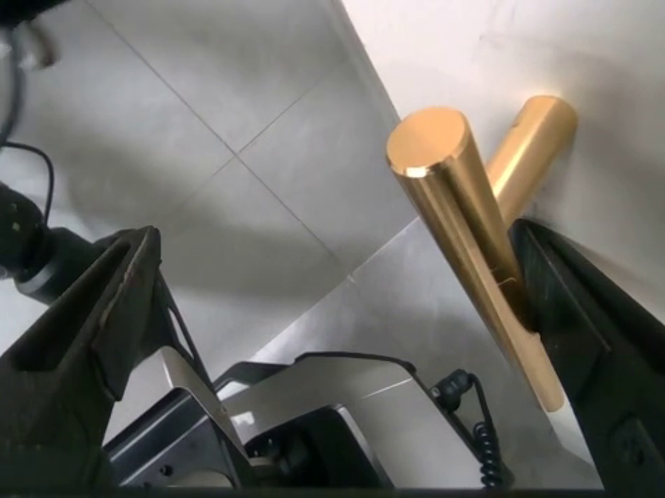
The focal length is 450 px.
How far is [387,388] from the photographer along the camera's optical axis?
54.0 cm

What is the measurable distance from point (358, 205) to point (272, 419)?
0.386 meters

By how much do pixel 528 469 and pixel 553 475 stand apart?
0.100 feet

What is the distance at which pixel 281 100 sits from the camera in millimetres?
579

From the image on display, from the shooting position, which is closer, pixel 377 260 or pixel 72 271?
pixel 72 271

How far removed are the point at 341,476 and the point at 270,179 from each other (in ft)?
1.358

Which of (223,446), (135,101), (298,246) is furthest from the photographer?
(298,246)

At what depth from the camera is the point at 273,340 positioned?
0.939 m

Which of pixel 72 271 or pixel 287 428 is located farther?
pixel 287 428

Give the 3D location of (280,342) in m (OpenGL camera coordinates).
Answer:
(-0.107, -0.193, -0.930)

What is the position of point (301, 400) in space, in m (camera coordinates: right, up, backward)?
(-0.039, -0.188, -0.560)

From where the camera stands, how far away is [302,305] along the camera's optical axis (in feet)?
2.985

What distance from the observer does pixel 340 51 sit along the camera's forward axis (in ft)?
1.838

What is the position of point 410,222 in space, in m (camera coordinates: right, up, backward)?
(0.150, 0.052, -0.882)

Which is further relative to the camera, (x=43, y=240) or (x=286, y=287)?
(x=286, y=287)

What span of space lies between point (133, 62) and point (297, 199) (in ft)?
1.046

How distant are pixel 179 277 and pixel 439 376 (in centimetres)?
46.0

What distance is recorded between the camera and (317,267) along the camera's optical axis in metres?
0.856

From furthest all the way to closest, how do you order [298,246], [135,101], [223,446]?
[298,246] → [135,101] → [223,446]

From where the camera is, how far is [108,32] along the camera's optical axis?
461 mm

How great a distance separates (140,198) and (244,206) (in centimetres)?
15.5

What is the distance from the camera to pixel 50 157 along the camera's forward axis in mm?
534

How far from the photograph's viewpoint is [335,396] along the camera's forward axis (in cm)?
55.3
